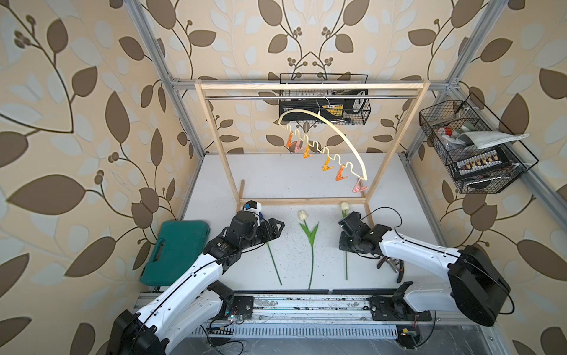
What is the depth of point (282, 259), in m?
0.86
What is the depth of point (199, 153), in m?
1.23
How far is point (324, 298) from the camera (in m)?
0.79
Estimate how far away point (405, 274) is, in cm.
81.7
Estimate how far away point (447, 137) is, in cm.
78.1
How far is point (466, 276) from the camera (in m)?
0.42
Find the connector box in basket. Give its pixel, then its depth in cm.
(464, 167), 70.9 cm
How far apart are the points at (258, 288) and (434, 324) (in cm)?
60.9
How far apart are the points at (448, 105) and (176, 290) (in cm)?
117.7
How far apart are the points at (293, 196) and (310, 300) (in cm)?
45.1
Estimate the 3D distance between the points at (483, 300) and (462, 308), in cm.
5.4
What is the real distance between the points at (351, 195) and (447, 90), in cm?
61.0
